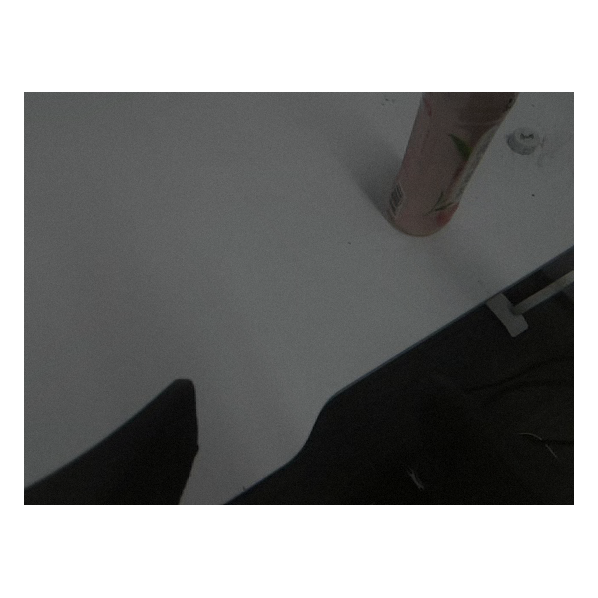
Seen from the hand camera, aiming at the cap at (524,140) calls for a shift up.
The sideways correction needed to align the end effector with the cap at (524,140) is twenty-three centimetres right.
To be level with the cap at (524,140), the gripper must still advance thirty-six centimetres.
